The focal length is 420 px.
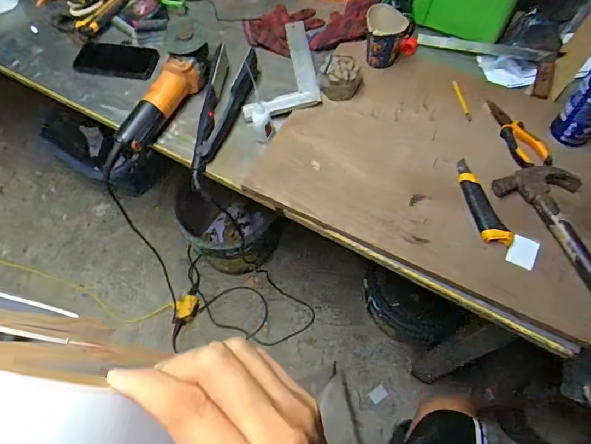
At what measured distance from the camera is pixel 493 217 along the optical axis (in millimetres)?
657

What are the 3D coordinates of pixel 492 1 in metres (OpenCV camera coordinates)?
(0.388, -0.432, 0.831)

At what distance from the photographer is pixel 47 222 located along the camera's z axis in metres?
1.563

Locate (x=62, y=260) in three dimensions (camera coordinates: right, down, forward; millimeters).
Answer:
(-837, 138, 1519)

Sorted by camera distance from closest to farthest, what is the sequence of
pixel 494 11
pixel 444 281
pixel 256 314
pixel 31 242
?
pixel 444 281, pixel 494 11, pixel 256 314, pixel 31 242

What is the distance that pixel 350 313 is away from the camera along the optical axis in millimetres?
1392

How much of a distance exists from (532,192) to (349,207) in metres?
0.284

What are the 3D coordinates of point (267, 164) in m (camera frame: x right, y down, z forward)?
(-0.050, -0.102, 0.749)

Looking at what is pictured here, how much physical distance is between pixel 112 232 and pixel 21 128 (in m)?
0.626

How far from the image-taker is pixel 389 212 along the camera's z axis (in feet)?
2.253

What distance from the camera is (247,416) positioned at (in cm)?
19.3

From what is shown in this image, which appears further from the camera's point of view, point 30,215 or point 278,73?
point 30,215

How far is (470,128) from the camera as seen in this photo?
0.750 m

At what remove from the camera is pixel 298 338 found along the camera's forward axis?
135.0 cm

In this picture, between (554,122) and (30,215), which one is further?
(30,215)

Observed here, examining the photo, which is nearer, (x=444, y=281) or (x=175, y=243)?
(x=444, y=281)

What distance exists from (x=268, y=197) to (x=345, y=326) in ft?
2.541

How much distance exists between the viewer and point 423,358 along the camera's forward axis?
44.17 inches

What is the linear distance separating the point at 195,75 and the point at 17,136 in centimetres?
126.9

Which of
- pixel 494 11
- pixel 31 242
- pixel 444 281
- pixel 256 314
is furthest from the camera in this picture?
pixel 31 242

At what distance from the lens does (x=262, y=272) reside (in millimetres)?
1407

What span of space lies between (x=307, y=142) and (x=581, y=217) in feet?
1.705

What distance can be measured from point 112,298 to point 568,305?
131.2 cm
